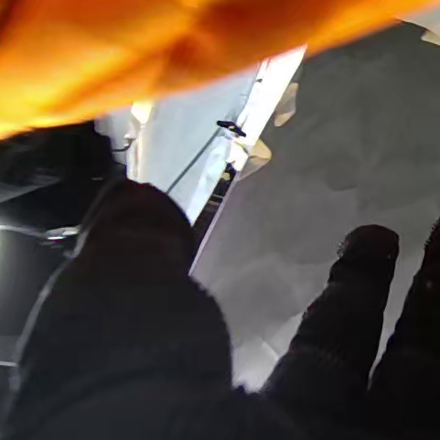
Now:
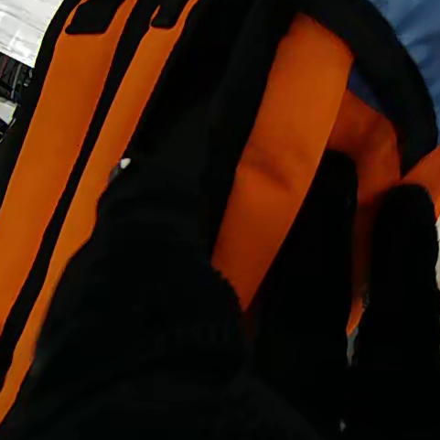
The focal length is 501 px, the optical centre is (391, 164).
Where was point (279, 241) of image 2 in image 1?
moved
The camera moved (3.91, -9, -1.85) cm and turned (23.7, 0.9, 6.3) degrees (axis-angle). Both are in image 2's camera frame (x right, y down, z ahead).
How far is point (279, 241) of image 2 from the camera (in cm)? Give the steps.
In image 1: it moved, so can't triangulate
Depth ≈ 10.3 cm
